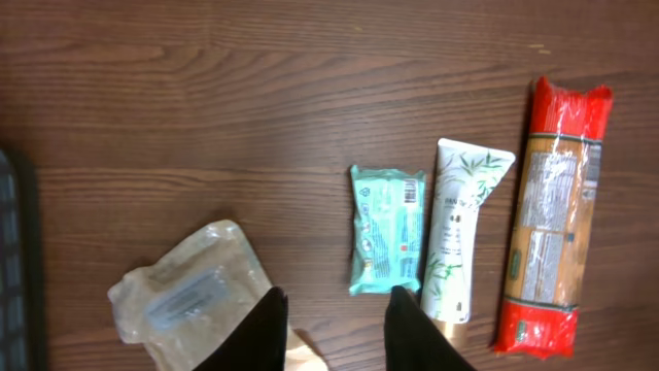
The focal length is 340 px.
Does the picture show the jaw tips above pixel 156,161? No.
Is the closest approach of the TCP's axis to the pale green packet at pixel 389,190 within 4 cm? No.
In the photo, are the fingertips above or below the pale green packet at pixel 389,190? Below.
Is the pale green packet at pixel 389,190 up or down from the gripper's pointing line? Down.
